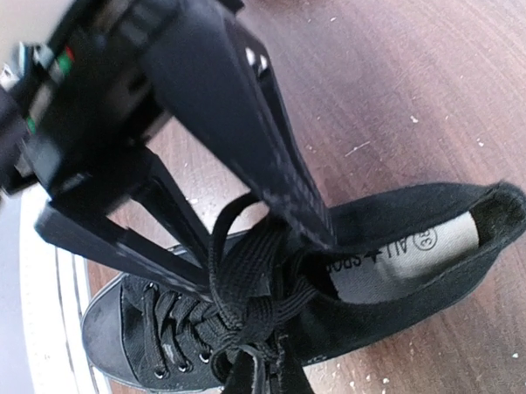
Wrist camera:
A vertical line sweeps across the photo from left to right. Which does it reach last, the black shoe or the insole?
the insole
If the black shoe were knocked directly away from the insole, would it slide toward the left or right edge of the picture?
left
